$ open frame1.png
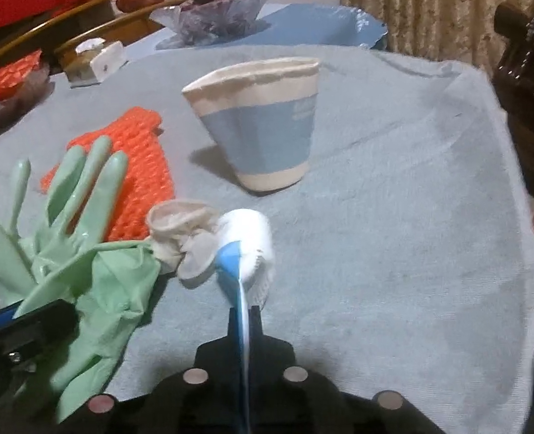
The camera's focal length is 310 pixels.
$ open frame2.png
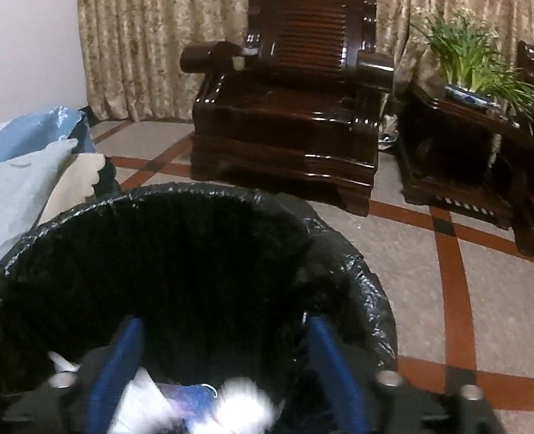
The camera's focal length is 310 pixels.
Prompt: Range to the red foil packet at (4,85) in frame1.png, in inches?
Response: around 17.1 inches

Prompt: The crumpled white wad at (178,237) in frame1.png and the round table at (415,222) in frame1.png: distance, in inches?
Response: around 5.3 inches

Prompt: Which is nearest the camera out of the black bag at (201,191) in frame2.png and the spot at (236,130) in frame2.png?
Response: the black bag at (201,191) in frame2.png

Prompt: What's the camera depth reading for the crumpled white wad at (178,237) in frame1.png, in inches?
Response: around 5.8 inches

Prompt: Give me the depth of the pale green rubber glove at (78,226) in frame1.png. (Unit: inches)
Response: around 5.6 inches

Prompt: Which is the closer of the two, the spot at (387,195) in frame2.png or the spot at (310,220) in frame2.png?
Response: the spot at (310,220) in frame2.png

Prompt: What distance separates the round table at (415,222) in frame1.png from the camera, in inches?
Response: around 6.6 inches

